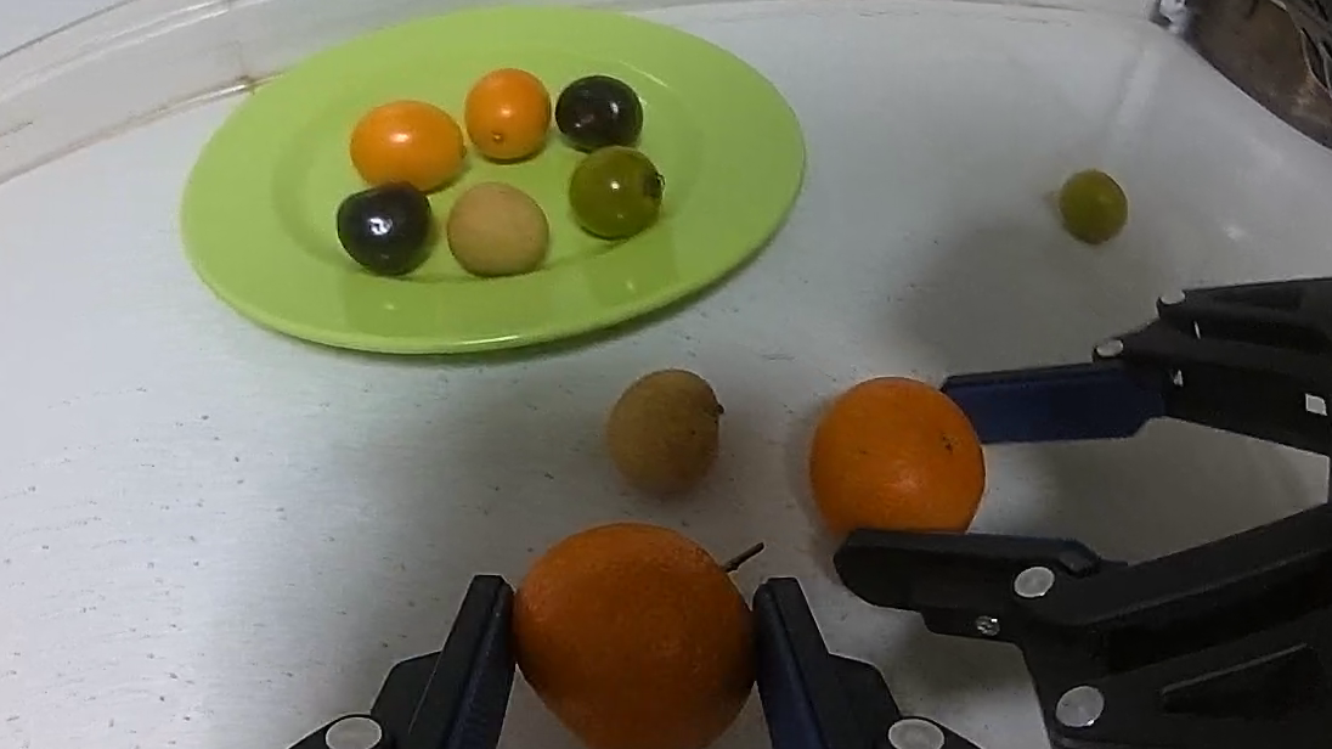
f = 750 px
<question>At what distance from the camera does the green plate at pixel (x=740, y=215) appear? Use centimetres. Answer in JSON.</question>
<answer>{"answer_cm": 21.7}</answer>
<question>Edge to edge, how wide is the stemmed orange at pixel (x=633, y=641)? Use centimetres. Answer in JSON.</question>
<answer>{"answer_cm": 3.3}</answer>
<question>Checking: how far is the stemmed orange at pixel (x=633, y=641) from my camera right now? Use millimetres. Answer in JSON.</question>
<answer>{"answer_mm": 98}</answer>
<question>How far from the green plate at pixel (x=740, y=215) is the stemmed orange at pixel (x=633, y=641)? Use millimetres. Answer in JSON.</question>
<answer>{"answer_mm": 152}</answer>
